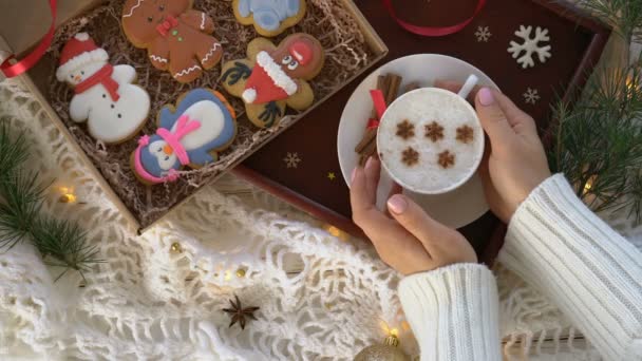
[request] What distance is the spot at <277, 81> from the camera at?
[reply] 0.879 metres, roughly.
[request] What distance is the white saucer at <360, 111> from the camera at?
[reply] 0.898 metres, roughly.
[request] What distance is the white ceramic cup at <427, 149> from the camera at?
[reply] 0.858 metres, roughly.
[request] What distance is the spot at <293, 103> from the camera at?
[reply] 0.891 metres, roughly.
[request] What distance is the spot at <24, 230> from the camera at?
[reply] 0.900 metres, roughly.
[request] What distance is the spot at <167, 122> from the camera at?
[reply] 0.892 metres, roughly.
